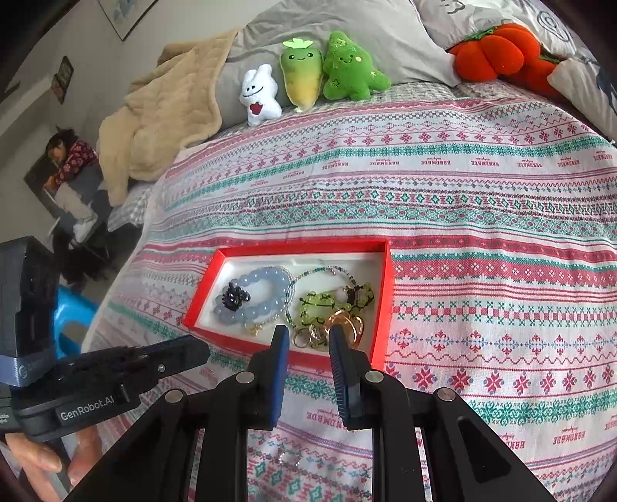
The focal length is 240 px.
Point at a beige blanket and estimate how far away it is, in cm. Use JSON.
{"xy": [166, 112], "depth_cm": 65.5}
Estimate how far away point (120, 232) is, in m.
1.001
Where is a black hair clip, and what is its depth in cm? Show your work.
Position in the image: (235, 297)
Edges: (224, 307), (242, 288)
Apparent size = √((242 - 224)² + (307 - 288)²) = 26 px
Actual size ≈ 2.4 cm
Depth = focal length · actual size / apparent size = 240 · 2.4 / 26 = 22.2 cm
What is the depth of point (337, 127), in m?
0.333
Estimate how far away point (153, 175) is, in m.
0.770
